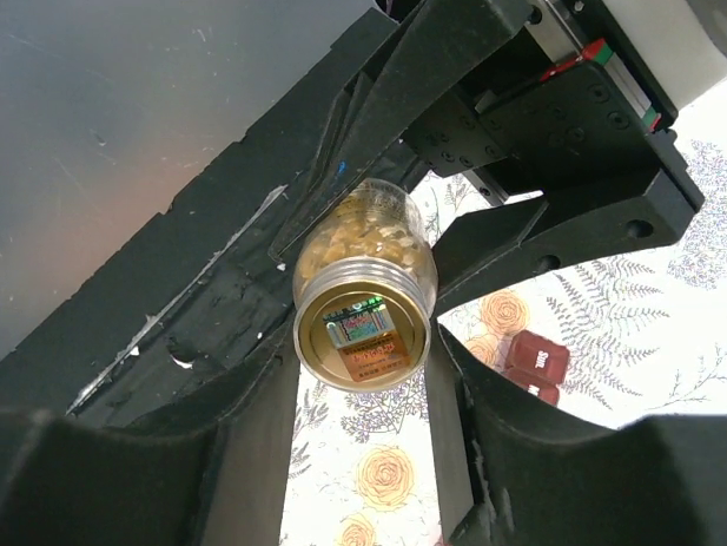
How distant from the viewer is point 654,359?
0.353 meters

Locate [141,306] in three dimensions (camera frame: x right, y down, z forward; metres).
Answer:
(-0.150, 0.022, 0.314)

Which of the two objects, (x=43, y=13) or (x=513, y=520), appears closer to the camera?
(x=513, y=520)

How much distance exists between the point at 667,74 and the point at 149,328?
12.11 inches

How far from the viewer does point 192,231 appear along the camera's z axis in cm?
33.5

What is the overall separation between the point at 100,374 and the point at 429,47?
11.18 inches

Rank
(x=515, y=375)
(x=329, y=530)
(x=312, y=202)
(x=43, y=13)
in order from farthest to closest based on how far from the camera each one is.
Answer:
(x=43, y=13) → (x=515, y=375) → (x=329, y=530) → (x=312, y=202)

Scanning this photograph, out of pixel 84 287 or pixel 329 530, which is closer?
pixel 329 530

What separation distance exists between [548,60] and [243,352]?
25.6cm

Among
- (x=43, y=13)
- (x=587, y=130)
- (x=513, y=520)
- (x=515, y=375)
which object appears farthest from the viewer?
(x=43, y=13)

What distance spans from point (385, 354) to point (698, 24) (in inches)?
4.50

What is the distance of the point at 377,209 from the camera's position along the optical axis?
0.544ft

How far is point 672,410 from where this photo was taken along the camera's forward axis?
13.46 inches

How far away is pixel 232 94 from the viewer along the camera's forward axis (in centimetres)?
37.5

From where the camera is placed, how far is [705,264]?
385 mm

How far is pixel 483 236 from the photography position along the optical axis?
182 mm

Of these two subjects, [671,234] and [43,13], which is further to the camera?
[43,13]

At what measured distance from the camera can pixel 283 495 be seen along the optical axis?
0.115m

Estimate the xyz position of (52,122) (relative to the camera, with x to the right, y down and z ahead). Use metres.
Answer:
(-0.235, -0.114, 0.348)

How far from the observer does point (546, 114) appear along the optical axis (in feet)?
0.470

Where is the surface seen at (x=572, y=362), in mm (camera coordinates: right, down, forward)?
(156, 67, 343)

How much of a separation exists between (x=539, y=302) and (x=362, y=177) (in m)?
0.244

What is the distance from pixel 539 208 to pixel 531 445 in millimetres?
127
